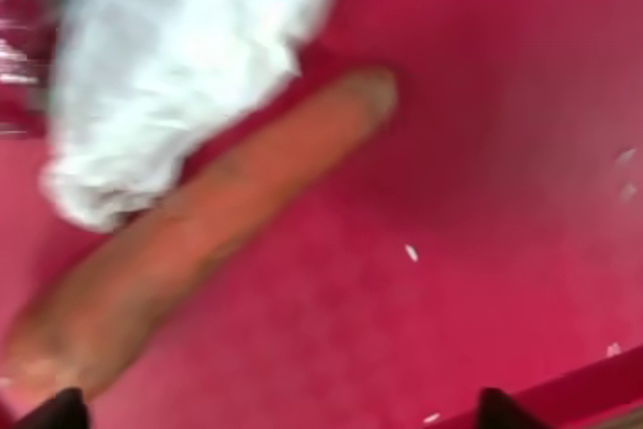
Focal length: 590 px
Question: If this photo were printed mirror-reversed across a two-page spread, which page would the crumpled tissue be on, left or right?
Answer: Right

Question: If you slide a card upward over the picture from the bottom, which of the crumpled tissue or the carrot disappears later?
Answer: The crumpled tissue

